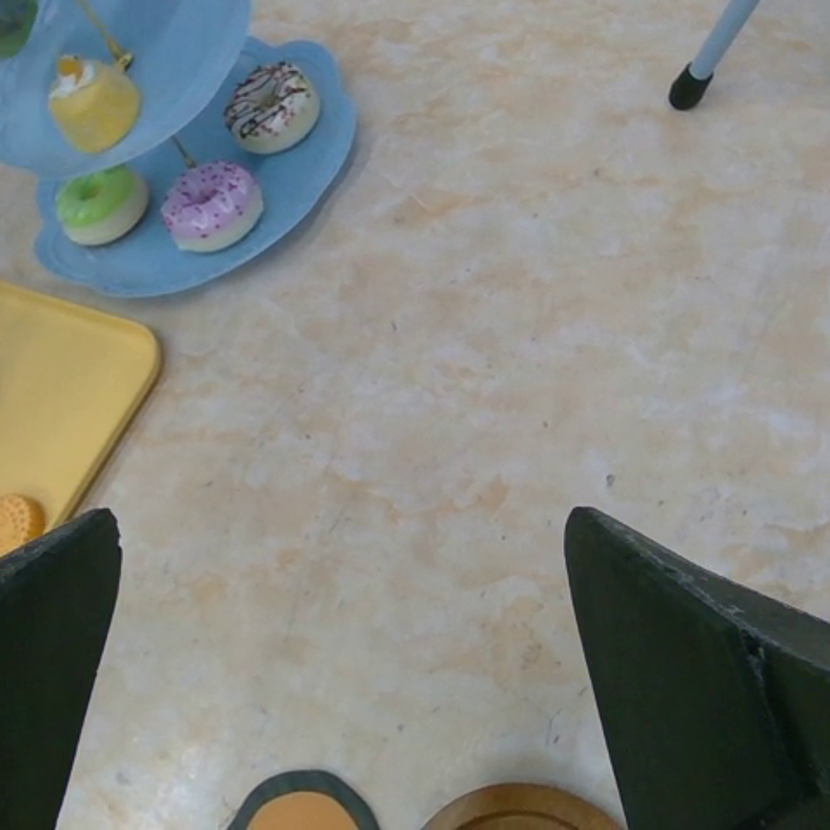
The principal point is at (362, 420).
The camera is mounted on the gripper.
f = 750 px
Prompt: With x right, y down, z forward as the camera axes, give the position of the yellow pastry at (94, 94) relative to the gripper's fingertips in centimetres.
Response: (-15.6, -21.5, 29.5)

Prompt: Determine where the purple donut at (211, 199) lies with respect to the gripper's fingertips, reporting x, y, z in centimetres with camera axes x right, y down, z forward.
Response: (-9.6, -16.8, 34.9)

